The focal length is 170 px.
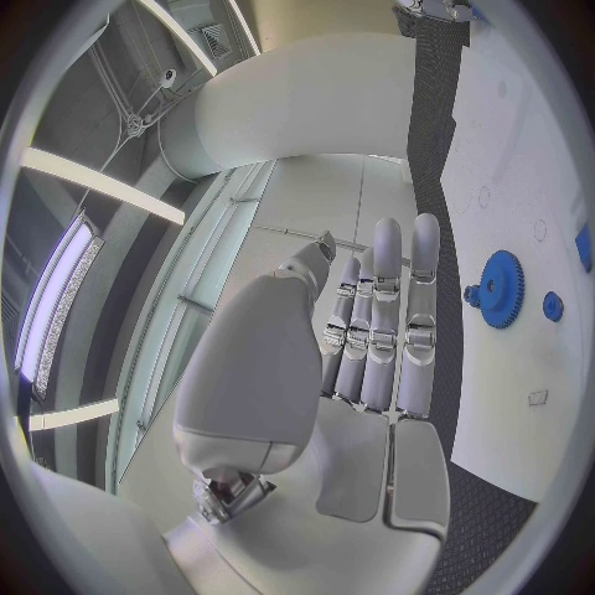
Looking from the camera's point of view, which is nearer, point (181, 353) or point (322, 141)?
point (322, 141)

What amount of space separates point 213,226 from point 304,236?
4.871 ft

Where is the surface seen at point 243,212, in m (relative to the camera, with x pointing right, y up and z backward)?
(-0.773, 0.941, -2.097)

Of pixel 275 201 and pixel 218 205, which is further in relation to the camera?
pixel 218 205

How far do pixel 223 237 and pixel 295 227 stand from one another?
1235mm

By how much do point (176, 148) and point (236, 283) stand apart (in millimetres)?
1255

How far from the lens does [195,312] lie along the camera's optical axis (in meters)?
1.772

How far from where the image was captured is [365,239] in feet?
3.753

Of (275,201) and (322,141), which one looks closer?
(322,141)

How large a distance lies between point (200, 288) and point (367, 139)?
2.079m

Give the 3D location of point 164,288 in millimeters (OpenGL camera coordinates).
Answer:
(-1489, 96, -1489)

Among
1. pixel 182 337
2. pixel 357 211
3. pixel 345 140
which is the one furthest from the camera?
pixel 182 337

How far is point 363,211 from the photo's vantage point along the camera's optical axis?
1206 millimetres

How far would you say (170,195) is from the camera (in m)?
1.489

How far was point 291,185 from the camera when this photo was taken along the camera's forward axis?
4.775ft

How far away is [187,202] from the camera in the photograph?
164.6 cm

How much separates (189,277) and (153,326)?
0.652 m

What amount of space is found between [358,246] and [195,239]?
1858 millimetres

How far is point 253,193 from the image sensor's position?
2152 millimetres

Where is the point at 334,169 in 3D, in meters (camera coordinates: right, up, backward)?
(0.316, 0.983, -1.395)

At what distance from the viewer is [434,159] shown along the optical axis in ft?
0.840

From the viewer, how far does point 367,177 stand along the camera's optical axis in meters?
1.288

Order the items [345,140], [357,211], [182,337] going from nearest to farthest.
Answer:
[345,140]
[357,211]
[182,337]
